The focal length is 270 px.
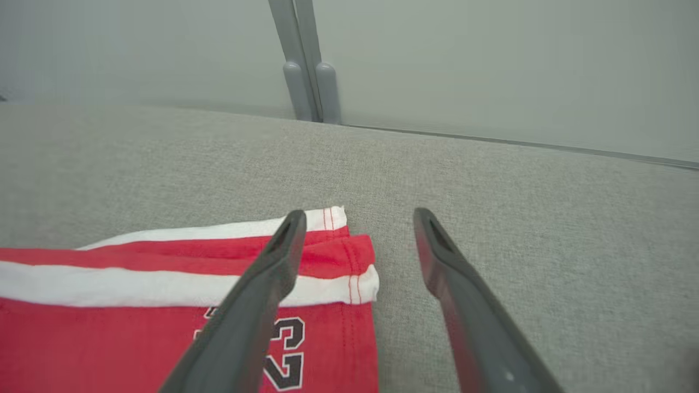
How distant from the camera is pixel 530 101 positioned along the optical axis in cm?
51.3

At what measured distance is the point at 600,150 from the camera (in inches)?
22.38

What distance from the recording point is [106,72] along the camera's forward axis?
0.640 metres

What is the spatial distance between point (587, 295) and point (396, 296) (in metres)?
0.126

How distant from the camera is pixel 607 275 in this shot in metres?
0.178

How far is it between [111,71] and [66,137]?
0.515 metres

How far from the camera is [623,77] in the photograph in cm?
43.8

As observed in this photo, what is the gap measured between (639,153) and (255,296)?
834mm

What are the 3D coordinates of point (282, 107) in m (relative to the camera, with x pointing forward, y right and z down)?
(0.645, -0.158, -0.212)

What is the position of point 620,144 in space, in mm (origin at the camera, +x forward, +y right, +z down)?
(554, 585, -110)

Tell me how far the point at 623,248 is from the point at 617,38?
41.0cm

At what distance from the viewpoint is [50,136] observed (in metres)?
0.278

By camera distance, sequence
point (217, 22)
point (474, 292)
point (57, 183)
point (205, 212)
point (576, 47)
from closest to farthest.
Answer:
point (474, 292) < point (205, 212) < point (57, 183) < point (576, 47) < point (217, 22)

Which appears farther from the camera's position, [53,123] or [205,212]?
[53,123]

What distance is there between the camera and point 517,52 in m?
0.440

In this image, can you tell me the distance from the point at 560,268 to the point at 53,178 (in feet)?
1.419

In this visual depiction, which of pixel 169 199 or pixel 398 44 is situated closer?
pixel 169 199

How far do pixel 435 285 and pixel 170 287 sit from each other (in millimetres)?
147

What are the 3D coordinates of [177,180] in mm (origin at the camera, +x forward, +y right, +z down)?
(233, -148, -13)

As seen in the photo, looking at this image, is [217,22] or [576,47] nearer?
[576,47]

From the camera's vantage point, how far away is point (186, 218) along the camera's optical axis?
0.209 metres

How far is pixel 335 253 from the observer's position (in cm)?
17.2

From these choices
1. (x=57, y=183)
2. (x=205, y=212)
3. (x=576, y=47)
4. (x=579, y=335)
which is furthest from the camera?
(x=576, y=47)
